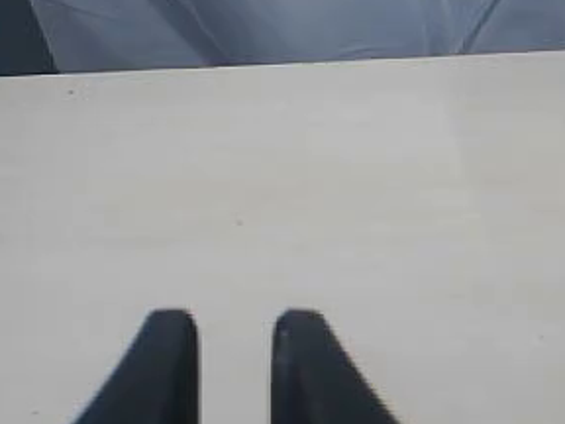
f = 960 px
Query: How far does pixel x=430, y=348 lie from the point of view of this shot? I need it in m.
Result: Approximately 0.424 metres
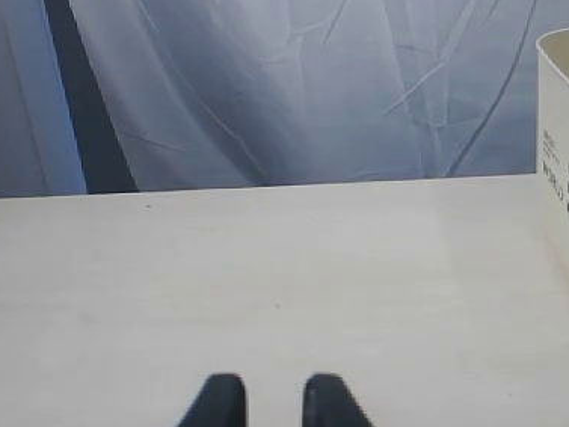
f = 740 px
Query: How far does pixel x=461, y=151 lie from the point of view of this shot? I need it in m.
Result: Approximately 0.832 metres
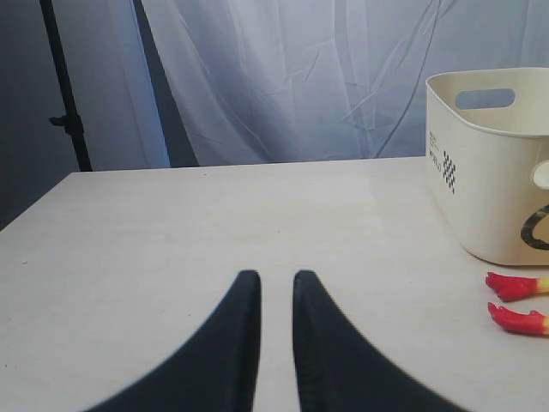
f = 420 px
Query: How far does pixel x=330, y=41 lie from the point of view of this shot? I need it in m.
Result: Approximately 0.744 metres
